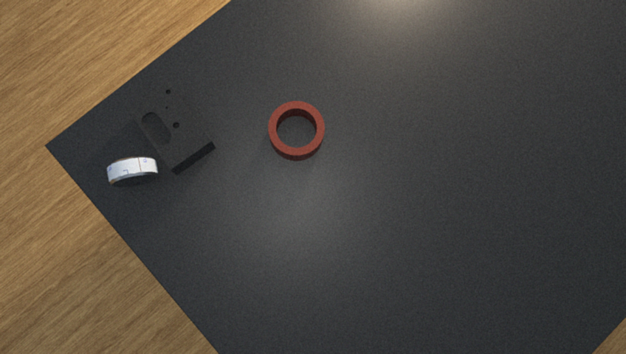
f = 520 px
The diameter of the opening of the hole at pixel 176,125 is 0.5 inches.
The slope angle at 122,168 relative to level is 9°.
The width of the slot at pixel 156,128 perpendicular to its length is 1.3 inches.
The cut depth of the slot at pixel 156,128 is 0.3 inches.
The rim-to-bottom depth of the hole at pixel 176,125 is 0.4 inches.
